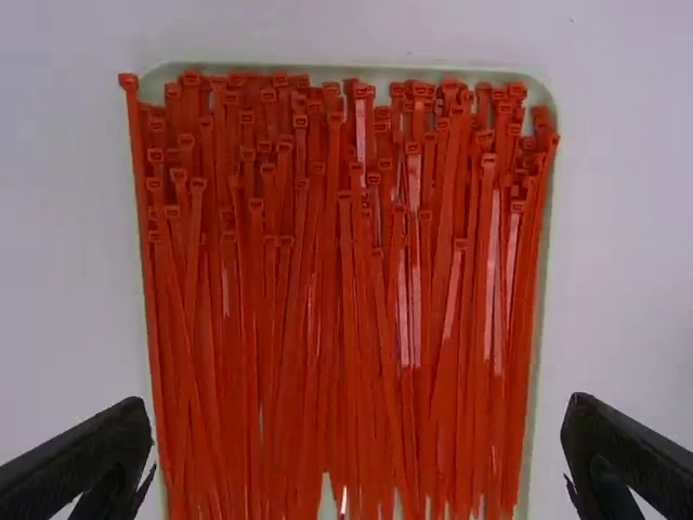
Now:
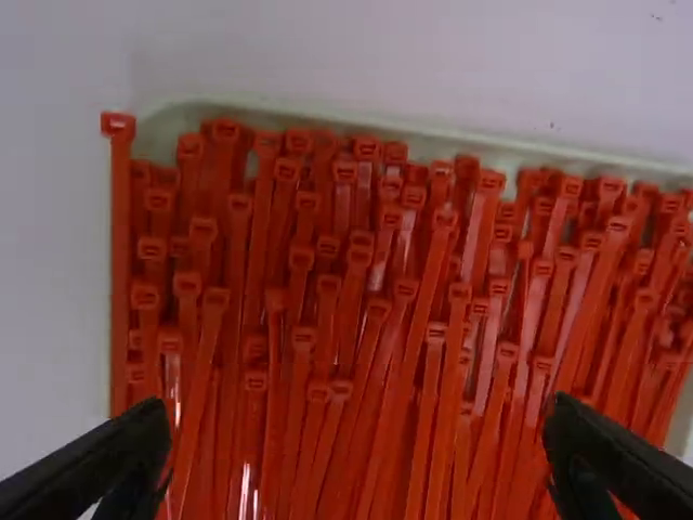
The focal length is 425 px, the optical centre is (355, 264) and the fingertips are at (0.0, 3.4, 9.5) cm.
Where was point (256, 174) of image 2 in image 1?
[214, 105]
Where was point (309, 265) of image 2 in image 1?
[252, 158]
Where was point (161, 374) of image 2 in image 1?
[170, 234]
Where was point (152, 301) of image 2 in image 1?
[158, 185]
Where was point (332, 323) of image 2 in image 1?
[273, 194]
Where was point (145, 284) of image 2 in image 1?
[154, 177]
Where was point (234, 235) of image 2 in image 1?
[205, 144]
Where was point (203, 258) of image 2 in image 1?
[187, 159]
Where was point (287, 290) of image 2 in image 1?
[242, 175]
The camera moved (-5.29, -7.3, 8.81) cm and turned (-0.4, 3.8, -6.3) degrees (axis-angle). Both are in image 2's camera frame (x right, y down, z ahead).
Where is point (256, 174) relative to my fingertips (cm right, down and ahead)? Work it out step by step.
Same point in image 1: (214, 105)
Lens distortion: small
Corrected for the turn = (214, 105) rotated by (0.4, -3.8, 6.3) degrees = (201, 81)
Disparity in y = 81 - 174 = -93 px
Pixels from centre = 81 - 264 = -183 px
Depth = (focal length × move down - pixels from centre × move ahead) / disparity = (425 × (-7.3) - (-183) × 8.81) / (-93) = (-3102.5 - (-1612.23)) / (-93) = -1490.27 / (-93) = 16.0 cm
Right of the camera = (x - centre x) × depth / focal length = (256 - 355) × 16.0 / 425 = -3.7 cm
Down from the camera = (y - centre y) × depth / focal length = (174 - 264) × 16.0 / 425 = -3.4 cm
From the fingertips = (right, down, depth) - fingertips = (-3.7, -3.4, 16.0) - (0.0, 3.4, 9.5) = (-3.7, -6.8, 6.5) cm
If I closed now, would that point be between the fingertips? no
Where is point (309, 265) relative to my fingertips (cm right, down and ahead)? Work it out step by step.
Same point in image 1: (252, 158)
Lens distortion: small
Corrected for the turn = (252, 158) rotated by (0.4, -3.8, 6.3) degrees = (234, 140)
Disparity in y = 140 - 265 = -125 px
Pixels from centre = 140 - 264 = -124 px
Depth = (focal length × move down - pixels from centre × move ahead) / disparity = (425 × (-7.3) - (-124) × 8.81) / (-125) = (-3102.5 - (-1092.44)) / (-125) = -2010.06 / (-125) = 16.1 cm
Right of the camera = (x - centre x) × depth / focal length = (309 - 355) × 16.1 / 425 = -1.7 cm
Down from the camera = (y - centre y) × depth / focal length = (265 - 264) × 16.1 / 425 = 0.0 cm
From the fingertips = (right, down, depth) - fingertips = (-1.7, 0.0, 16.1) - (0.0, 3.4, 9.5) = (-1.7, -3.4, 6.6) cm
If I closed now, would that point be between the fingertips? no
